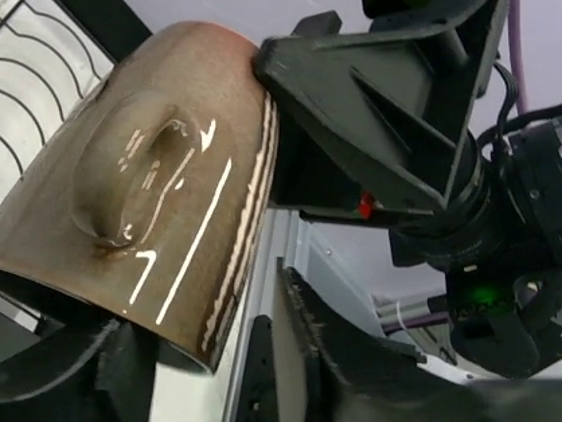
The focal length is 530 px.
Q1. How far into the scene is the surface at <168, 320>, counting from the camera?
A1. 10.3 centimeters.

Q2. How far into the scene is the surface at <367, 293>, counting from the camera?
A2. 78.5 centimeters.

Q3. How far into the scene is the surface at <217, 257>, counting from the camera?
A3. 11.5 centimeters.

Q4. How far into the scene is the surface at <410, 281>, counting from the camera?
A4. 77.4 centimeters.

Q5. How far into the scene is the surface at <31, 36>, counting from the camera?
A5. 39.7 centimeters.

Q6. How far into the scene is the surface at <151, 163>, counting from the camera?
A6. 11.0 centimeters.

